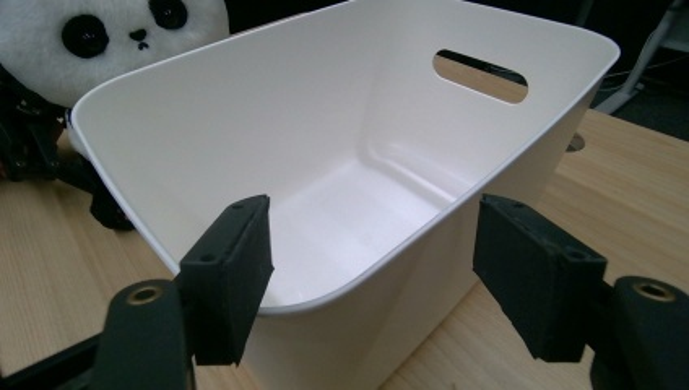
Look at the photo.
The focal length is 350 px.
Question: How far into the scene is the spot at pixel (65,345), counting from the camera? Give it in inches. No need to be exact. Say it as you would aloud.
Answer: Nine inches.

Question: Is the spot at pixel (551,145) or is the spot at pixel (416,353) the farther one from the camera?
Answer: The spot at pixel (416,353).

Question: Tell me the distance between the camera and the spot at pixel (569,161). Give it in inches. No need to be exact. Say it as you would aloud.
Answer: Fourteen inches.

